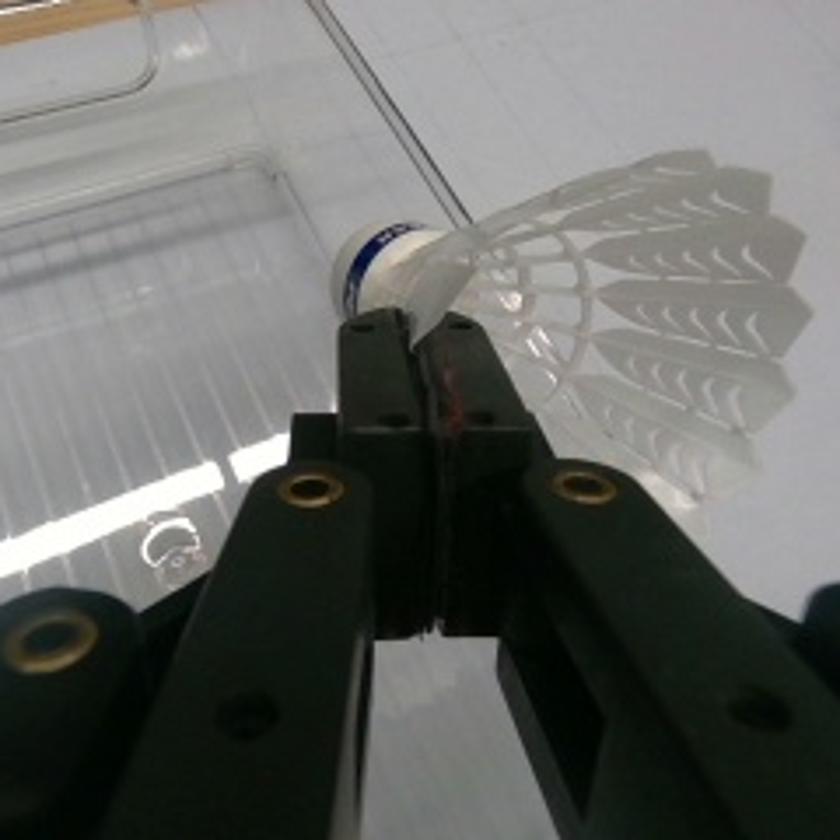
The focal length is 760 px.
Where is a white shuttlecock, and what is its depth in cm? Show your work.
Pixel: (659, 358)
Endpoints: (402, 224), (779, 353)
Size in pixels = √((779 − 402)² + (353 − 224)²) = 398 px
Real size ≈ 7.4 cm
Depth = focal length × real size ÷ size in pixels = 760 × 7.4 ÷ 398 = 14.1 cm
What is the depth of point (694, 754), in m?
0.049
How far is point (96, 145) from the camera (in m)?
0.254
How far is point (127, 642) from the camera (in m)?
0.061
